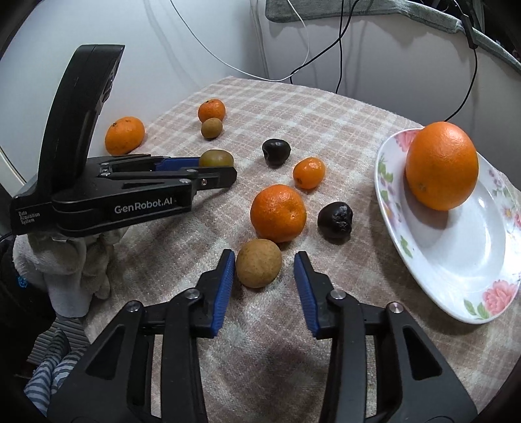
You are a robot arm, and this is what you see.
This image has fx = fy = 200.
With a depth crop keeping only points closer than some threshold, which of the greenish-brown round fruit at x=212, y=157 or the smaller tan round fruit at x=259, y=259 could be kept while the other is removed?
Answer:
the smaller tan round fruit
Considering only the smaller tan round fruit at x=259, y=259 and the greenish-brown round fruit at x=212, y=157, is the smaller tan round fruit at x=259, y=259 in the background or the foreground?
Answer:
the foreground
